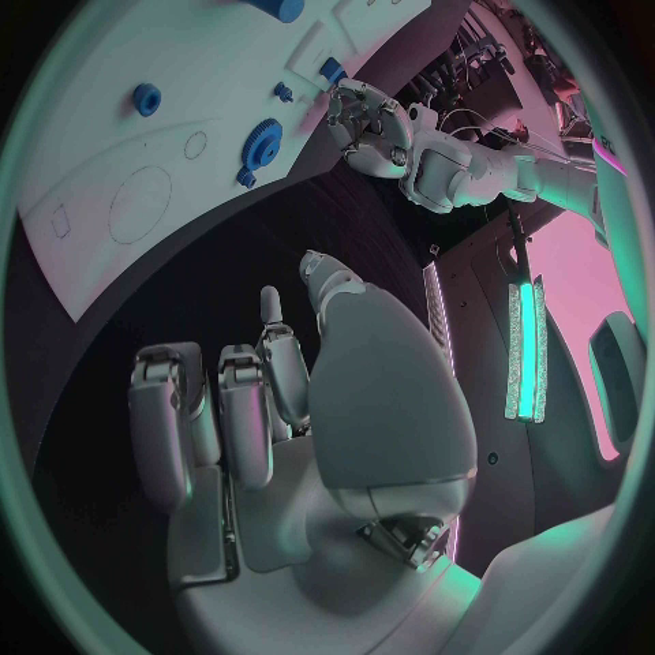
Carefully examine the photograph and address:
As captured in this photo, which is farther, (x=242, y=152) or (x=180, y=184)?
(x=242, y=152)

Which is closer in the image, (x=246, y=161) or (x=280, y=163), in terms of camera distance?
(x=246, y=161)

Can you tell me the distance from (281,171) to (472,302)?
2.48 metres

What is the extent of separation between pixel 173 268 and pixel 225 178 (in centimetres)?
13.2

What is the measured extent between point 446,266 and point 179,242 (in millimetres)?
3123

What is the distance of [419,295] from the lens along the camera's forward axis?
2278 millimetres

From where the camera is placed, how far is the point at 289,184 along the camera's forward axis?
1.485 ft

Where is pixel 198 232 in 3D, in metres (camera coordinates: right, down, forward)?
(-0.199, -0.121, 0.239)

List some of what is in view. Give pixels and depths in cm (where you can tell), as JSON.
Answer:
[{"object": "board", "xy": [123, 149]}, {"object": "gear", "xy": [259, 143], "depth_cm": 17.3}]

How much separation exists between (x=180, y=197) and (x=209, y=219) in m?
0.12

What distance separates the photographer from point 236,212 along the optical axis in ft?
1.02

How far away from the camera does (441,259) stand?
255.0cm

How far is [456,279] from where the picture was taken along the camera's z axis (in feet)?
7.13

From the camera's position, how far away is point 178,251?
0.22 m

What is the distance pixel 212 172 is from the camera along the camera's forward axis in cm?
15.6

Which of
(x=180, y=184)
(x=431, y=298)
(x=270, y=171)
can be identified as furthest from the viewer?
(x=431, y=298)

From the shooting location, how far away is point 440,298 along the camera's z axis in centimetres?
228.8

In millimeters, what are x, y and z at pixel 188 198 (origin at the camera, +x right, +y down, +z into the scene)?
(-148, -114, 152)
